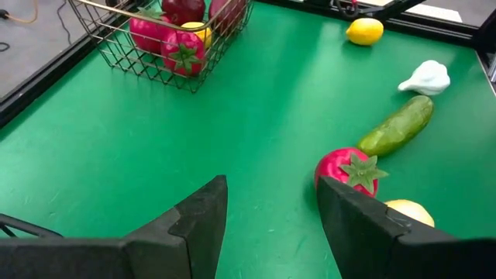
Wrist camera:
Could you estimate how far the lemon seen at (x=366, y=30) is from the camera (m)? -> The lemon seen at (x=366, y=30) sits about 0.489 m away.
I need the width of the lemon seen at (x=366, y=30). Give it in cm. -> About 6.9 cm.
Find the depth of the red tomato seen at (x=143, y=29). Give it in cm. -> Depth: 39.3 cm.
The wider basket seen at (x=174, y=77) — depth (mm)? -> I'd say 416 mm.
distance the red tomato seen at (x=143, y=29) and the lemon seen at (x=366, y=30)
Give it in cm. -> Roughly 40.9 cm in a straight line.
